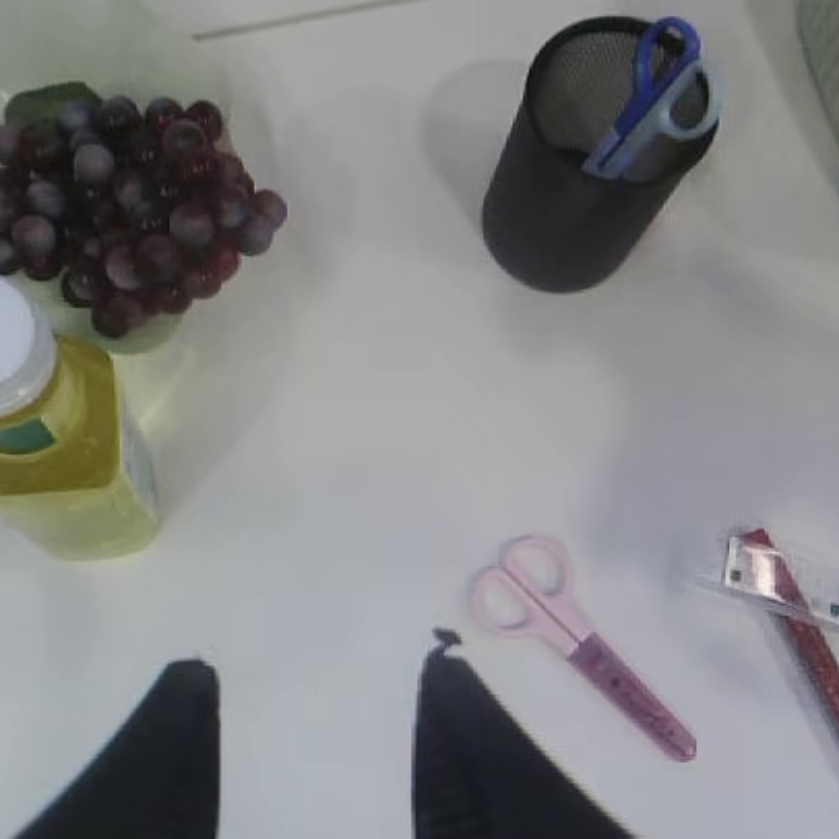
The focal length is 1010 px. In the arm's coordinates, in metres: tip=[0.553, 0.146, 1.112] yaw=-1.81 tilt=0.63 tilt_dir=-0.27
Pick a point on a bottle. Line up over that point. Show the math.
Bottle: pixel (42, 422)
Going straight down, the gripper lands at: (292, 741)
Error right in the image ≈ -0.084 m
Error up in the image ≈ 0.101 m
Image right, in the arm's axes = (cos(yaw), sin(yaw)) = (cos(-1.81), sin(-1.81)) = (-0.237, -0.972)
Image up, in the arm's axes = (-sin(yaw), cos(yaw)) = (0.972, -0.237)
Move = error right * image right + error up * image up = -0.084 * (-0.237, -0.972) + 0.101 * (0.972, -0.237) = (0.118, 0.058) m
Target = tip + move = (0.553, 0.146) + (0.118, 0.058) = (0.671, 0.204) m
Distance to move = sqrt(0.118^2 + 0.058^2) = 0.131 m
Already lined up (within 0.02 m)? 0.131 >= 0.02, so no
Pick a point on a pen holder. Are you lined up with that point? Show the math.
Pen holder: pixel (577, 174)
Going straight down, the gripper lands at: (292, 741)
Error right in the image ≈ 0.115 m
Error up in the image ≈ 0.230 m
Image right, in the arm's axes = (cos(yaw), sin(yaw)) = (cos(-1.81), sin(-1.81)) = (-0.237, -0.972)
Image up, in the arm's axes = (-sin(yaw), cos(yaw)) = (0.972, -0.237)
Move = error right * image right + error up * image up = 0.115 * (-0.237, -0.972) + 0.230 * (0.972, -0.237) = (0.196, -0.166) m
Target = tip + move = (0.553, 0.146) + (0.196, -0.166) = (0.749, -0.020) m
Distance to move = sqrt(0.196^2 + (-0.166)^2) = 0.257 m
Lined up (within 0.02 m)? 0.257 >= 0.02, so no
